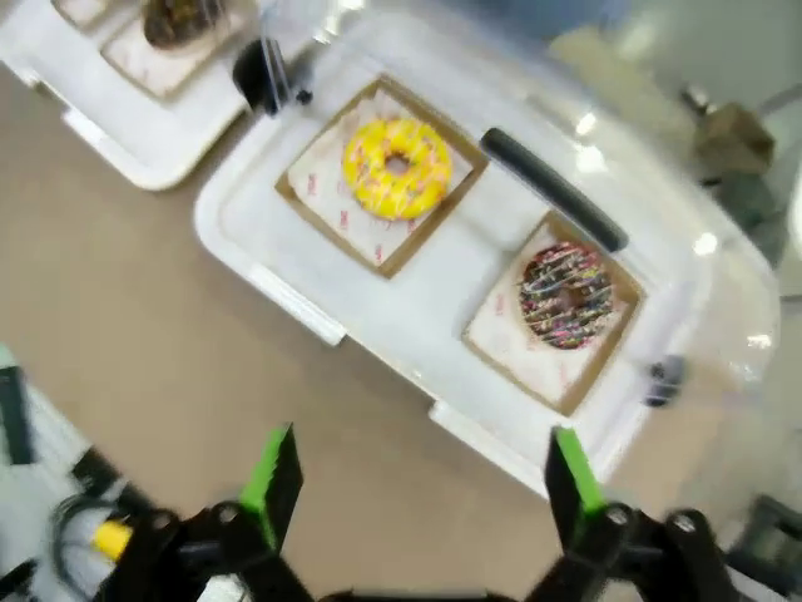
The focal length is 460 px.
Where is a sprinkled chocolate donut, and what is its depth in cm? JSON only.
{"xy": [567, 287], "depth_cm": 38.4}
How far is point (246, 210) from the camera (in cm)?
38.9
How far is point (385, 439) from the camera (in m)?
0.40
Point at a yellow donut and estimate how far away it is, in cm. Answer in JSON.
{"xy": [391, 195], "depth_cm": 37.4}
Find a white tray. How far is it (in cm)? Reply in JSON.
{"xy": [410, 316], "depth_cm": 40.3}
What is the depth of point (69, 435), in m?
0.51
